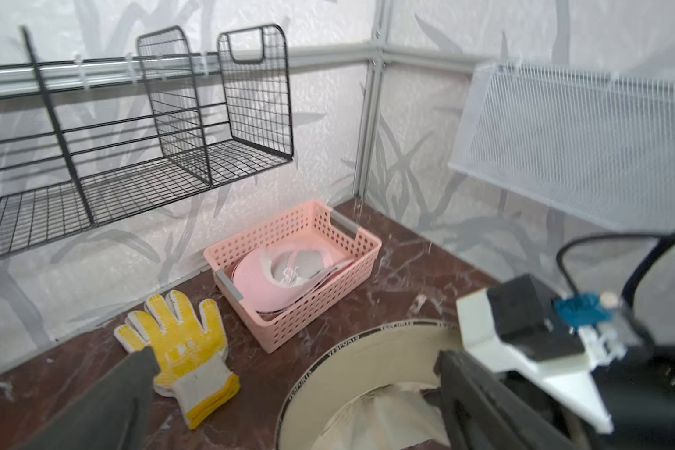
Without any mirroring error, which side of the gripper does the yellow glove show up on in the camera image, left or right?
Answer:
Left
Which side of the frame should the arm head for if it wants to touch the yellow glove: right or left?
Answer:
Left
